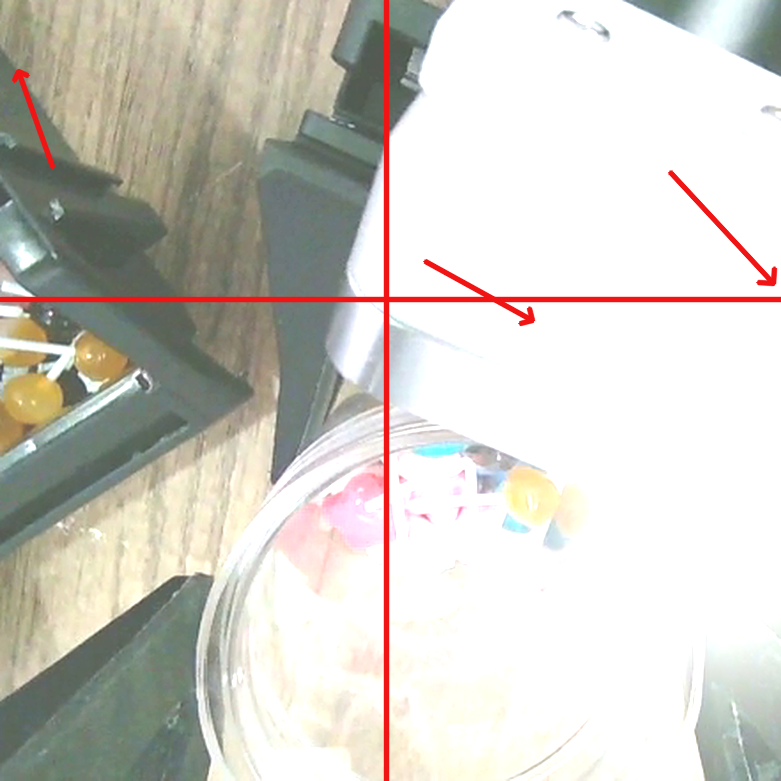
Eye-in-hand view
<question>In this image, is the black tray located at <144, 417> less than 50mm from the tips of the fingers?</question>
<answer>No.</answer>
